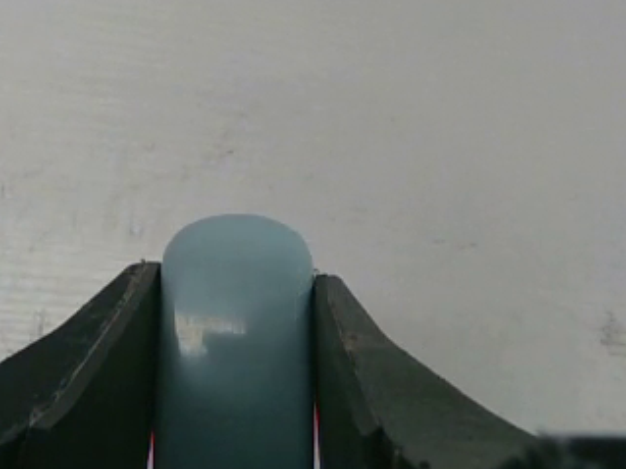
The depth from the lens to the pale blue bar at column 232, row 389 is 12.7cm.
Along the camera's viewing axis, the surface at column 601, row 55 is 28.7cm out.
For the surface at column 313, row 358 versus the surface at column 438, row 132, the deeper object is the surface at column 438, row 132.
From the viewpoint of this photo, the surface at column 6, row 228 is 24.5cm away.
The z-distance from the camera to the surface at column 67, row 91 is 25.5cm.
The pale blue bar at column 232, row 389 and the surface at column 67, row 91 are 16.4cm apart.
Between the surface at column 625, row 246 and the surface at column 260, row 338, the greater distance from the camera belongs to the surface at column 625, row 246.
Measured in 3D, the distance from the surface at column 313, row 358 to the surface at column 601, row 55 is 20.4cm.
